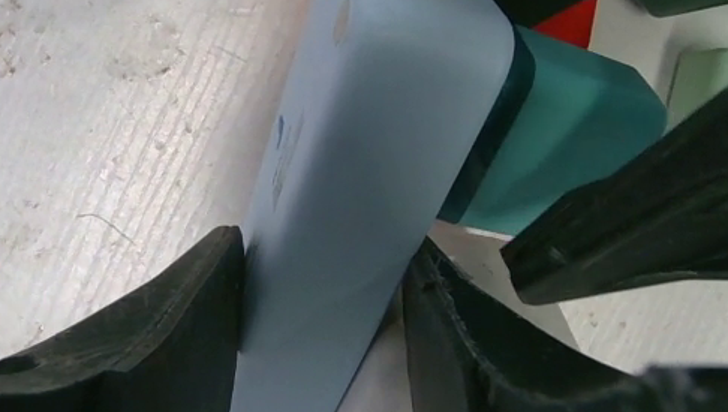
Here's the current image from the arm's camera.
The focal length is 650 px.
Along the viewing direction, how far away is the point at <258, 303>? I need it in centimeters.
12.8 cm
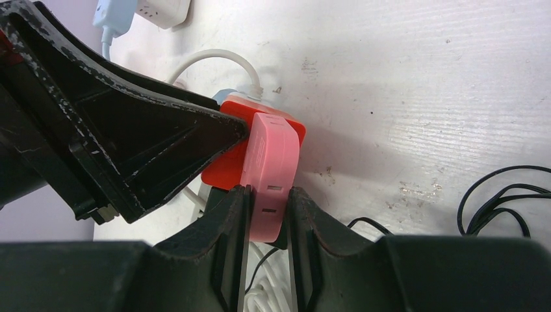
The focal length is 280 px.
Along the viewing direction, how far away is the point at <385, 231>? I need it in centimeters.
20.5 cm
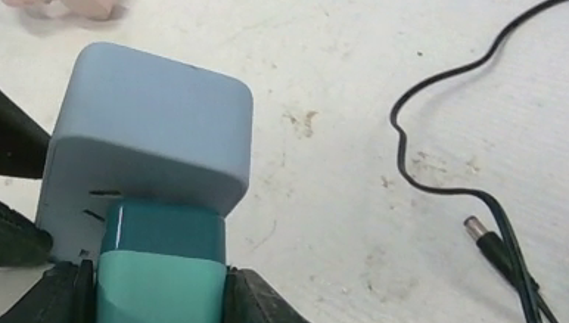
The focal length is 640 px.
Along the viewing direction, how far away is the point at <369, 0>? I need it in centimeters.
34.9 cm
